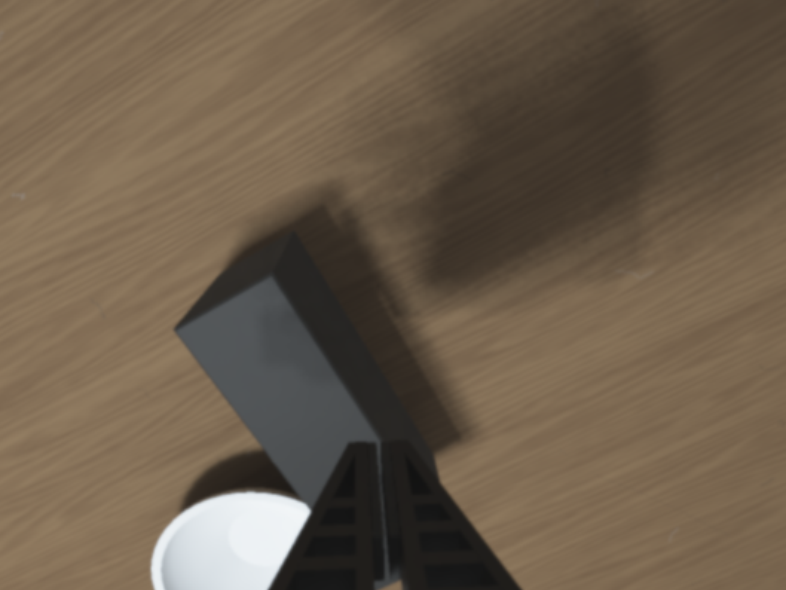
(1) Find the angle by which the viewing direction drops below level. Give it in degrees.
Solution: ~72°.
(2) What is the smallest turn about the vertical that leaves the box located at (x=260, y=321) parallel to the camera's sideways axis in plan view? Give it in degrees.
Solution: ~61°.
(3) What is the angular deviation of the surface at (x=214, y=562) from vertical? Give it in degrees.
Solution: ~54°.
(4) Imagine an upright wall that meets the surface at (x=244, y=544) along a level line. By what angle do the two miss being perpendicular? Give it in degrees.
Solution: ~0°.
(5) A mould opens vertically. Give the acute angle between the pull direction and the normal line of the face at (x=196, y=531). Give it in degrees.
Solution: ~42°.
